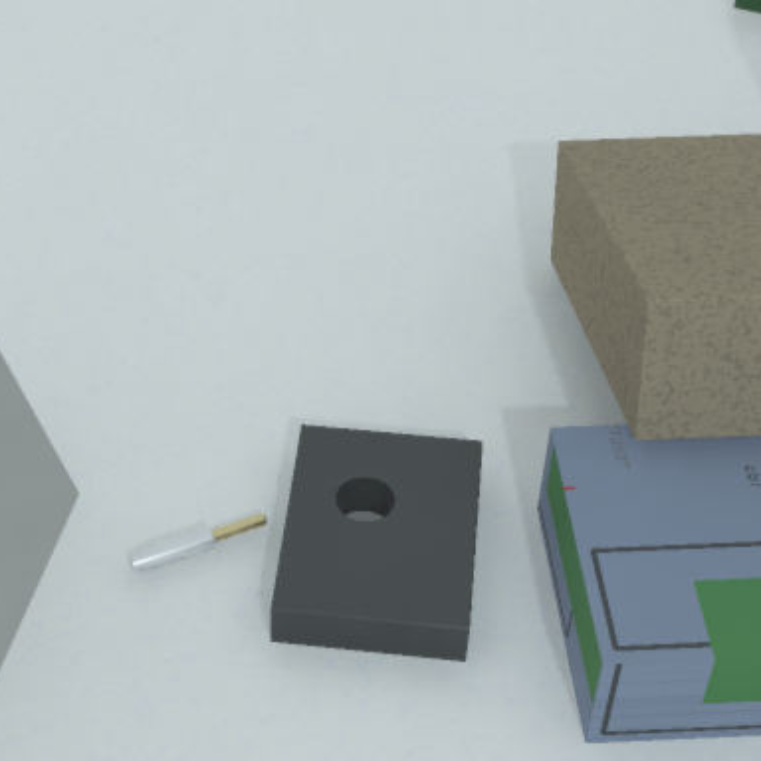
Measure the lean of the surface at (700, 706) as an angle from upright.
About 0 degrees.
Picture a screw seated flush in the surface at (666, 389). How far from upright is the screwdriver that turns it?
About 73 degrees.
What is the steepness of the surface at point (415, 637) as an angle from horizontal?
About 90 degrees.
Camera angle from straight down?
About 46 degrees.
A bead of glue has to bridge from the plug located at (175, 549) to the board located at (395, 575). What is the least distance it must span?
About 0.7 centimeters.
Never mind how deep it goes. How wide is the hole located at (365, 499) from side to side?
About 1.8 centimeters.
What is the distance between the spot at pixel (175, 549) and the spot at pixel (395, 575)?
About 6.7 centimeters.
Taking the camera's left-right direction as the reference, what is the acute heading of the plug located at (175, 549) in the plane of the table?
About 27 degrees.
